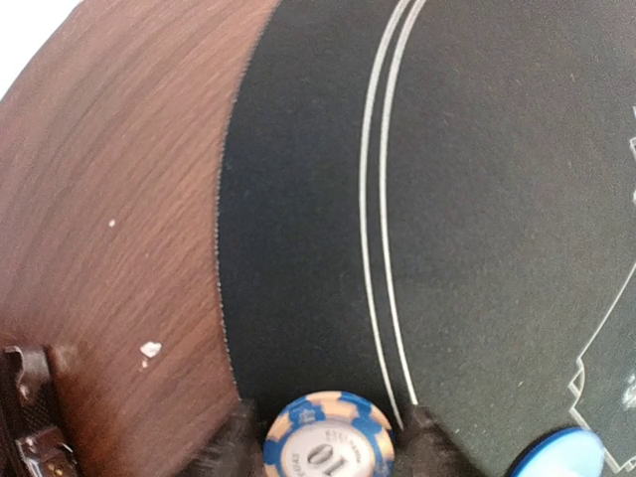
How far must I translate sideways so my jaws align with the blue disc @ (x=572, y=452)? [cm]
right 9
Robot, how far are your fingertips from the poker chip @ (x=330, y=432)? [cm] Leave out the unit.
1
